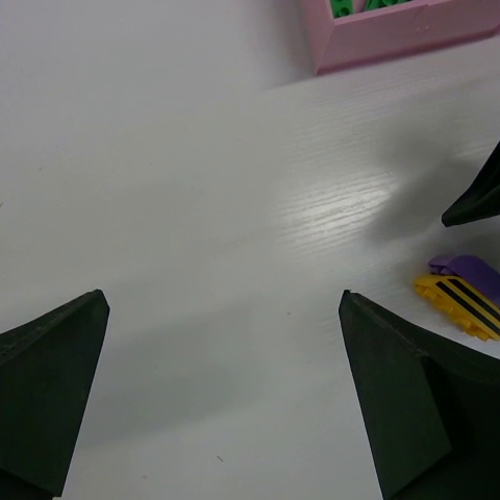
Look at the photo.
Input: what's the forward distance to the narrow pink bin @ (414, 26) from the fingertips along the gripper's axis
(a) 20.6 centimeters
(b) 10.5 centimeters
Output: a
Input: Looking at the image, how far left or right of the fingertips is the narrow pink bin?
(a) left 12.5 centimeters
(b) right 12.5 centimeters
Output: b
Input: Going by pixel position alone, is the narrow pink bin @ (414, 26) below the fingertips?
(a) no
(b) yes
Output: a
